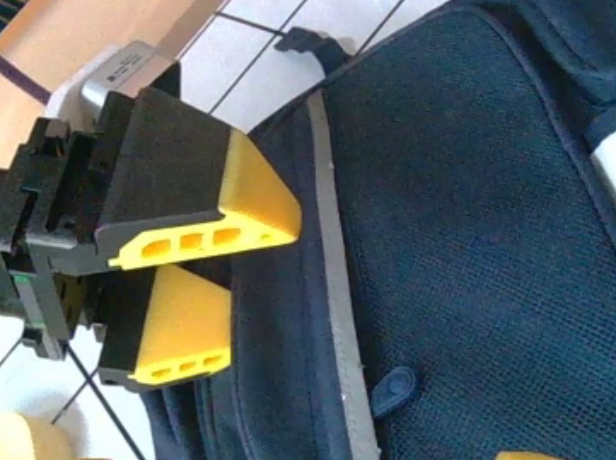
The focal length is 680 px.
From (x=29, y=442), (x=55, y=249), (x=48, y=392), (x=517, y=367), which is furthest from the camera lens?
(x=48, y=392)

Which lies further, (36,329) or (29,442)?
(29,442)

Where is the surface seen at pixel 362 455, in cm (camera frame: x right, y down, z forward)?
(1.9, 7.7, 22.9)

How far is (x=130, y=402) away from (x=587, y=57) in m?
0.335

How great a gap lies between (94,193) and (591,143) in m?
0.184

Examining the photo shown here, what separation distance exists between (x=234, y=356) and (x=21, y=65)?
0.469 metres

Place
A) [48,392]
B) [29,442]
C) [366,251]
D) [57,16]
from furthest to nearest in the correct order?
[57,16] → [48,392] → [29,442] → [366,251]

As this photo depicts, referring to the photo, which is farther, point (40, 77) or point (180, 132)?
point (40, 77)

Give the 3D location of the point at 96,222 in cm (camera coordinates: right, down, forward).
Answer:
(-6.2, -0.2, 19.6)

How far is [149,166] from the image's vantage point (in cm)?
20.3

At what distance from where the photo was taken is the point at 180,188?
201 mm

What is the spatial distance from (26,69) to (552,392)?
0.577 m

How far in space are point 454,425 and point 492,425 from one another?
12 millimetres

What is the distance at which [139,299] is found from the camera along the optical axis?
0.274 m

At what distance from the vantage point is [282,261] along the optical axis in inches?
11.88

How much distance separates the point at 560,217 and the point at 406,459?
0.104m

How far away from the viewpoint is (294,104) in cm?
37.3

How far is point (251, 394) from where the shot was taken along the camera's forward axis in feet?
0.868

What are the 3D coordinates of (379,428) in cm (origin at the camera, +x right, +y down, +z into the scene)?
(2.5, 7.0, 23.6)

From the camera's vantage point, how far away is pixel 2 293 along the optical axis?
0.217 metres

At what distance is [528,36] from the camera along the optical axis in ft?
1.017

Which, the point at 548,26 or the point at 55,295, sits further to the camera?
the point at 548,26

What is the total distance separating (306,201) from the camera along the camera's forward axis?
1.036 ft
